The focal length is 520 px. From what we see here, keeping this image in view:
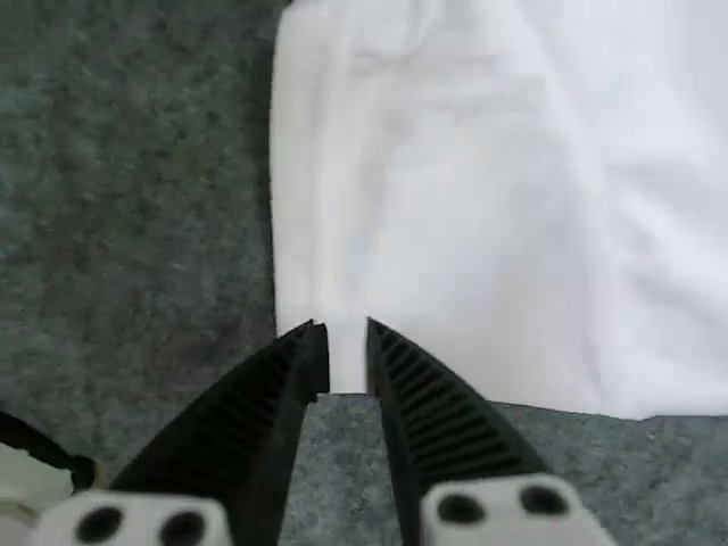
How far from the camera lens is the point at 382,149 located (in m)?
0.131

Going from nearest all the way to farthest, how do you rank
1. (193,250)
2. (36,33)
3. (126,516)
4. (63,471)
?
1. (126,516)
2. (36,33)
3. (193,250)
4. (63,471)

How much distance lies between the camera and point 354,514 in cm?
19.9

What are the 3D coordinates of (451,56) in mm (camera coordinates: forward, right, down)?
(122, 22, -50)

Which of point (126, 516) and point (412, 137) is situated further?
point (412, 137)

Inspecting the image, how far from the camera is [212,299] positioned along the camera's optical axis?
0.157 m

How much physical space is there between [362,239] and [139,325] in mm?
76

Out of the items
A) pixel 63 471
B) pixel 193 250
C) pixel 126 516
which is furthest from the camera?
pixel 63 471

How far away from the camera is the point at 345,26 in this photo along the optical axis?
0.120m

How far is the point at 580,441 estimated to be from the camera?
183 millimetres

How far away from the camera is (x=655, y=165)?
13.3 centimetres

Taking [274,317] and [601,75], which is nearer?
[601,75]

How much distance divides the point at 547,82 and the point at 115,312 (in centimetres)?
13.7

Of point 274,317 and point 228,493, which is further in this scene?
point 274,317

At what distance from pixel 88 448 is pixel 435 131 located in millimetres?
159

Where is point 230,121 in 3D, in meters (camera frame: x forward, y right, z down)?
(0.134, -0.033, -0.038)

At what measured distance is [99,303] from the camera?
15.6 centimetres

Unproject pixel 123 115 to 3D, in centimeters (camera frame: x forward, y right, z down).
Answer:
(13.3, -6.0, -3.9)

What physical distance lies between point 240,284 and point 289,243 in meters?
0.025

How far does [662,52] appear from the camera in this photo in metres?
0.126

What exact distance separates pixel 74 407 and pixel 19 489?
0.030 m

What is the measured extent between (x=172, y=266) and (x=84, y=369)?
49mm

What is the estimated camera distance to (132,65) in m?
0.127
